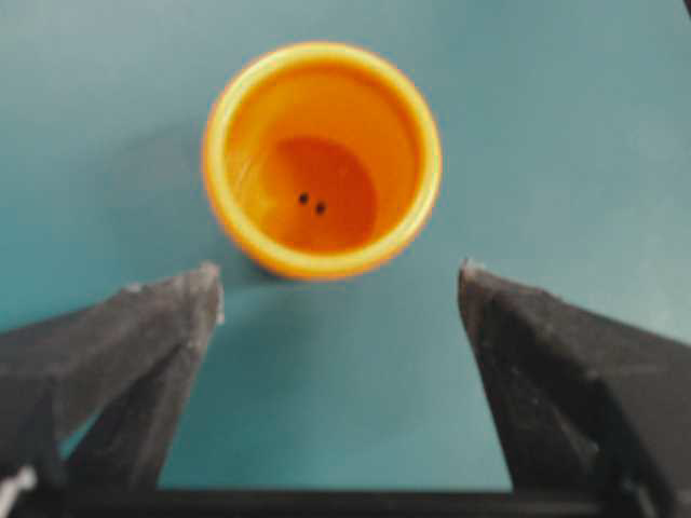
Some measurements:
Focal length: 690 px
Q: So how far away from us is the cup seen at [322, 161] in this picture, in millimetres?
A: 212 mm.
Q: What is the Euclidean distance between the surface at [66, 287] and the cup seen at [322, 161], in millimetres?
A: 85 mm.
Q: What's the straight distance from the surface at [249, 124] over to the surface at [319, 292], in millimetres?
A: 56 mm.
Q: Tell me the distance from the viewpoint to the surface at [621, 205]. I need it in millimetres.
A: 231 mm.
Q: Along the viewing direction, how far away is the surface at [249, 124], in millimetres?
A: 188 mm.
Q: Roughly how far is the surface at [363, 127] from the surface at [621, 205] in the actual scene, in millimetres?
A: 97 mm.
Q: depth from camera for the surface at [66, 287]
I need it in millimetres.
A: 201 mm.
